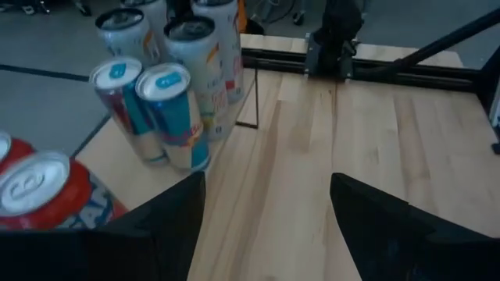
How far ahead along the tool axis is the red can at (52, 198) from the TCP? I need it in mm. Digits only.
58
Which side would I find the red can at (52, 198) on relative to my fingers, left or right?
left
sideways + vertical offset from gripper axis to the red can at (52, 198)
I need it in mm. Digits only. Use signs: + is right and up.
[-153, -44]
